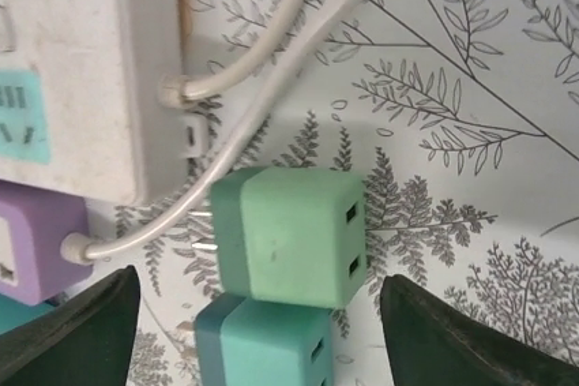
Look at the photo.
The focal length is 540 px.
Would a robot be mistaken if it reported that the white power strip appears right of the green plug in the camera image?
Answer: Yes.
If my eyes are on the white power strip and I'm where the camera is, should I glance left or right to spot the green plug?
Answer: Right.
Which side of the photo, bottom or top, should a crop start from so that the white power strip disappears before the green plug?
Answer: Top.
